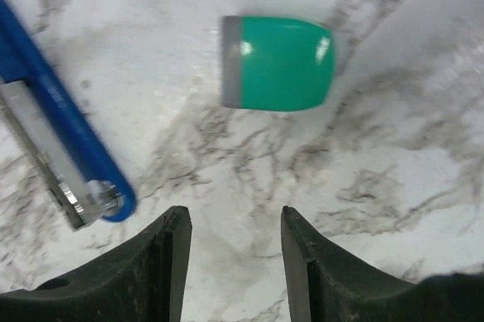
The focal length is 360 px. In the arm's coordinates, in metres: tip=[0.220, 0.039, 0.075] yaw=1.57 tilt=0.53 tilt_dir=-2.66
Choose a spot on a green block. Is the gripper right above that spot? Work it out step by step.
Green block: at (277, 61)
Spot straight below the gripper: (268, 155)
Gap right in the image ≈ 0.008 m
Gap up in the image ≈ 0.056 m
Image right, in the arm's axes = (cos(yaw), sin(yaw)) = (cos(1.57), sin(1.57)) = (0.001, 1.000)
Image up, in the arm's axes = (-sin(yaw), cos(yaw)) = (-1.000, 0.001)
Move = gap right × image right + gap up × image up = 0.008 × (0.001, 1.000) + 0.056 × (-1.000, 0.001) = (-0.056, 0.008) m
Target = tip + move = (0.220, 0.039) + (-0.056, 0.008) = (0.164, 0.047) m
Distance to move = √((-0.056)² + 0.008²) = 0.057 m
Lined up (within 0.02 m)? 0.057 ≥ 0.02, so no
